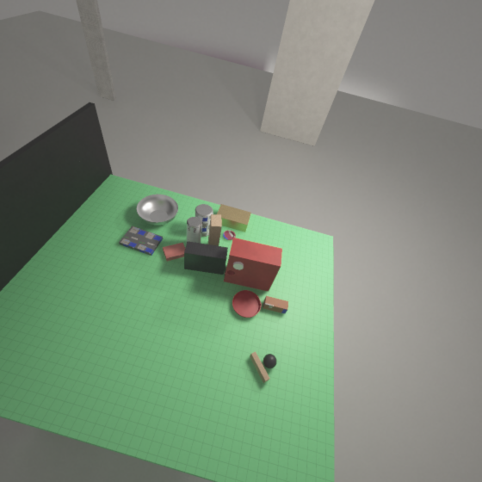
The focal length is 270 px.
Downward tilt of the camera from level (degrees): 50°
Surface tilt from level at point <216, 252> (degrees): 1°
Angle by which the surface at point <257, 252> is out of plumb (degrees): 90°
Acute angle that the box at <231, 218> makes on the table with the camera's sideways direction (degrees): 13°
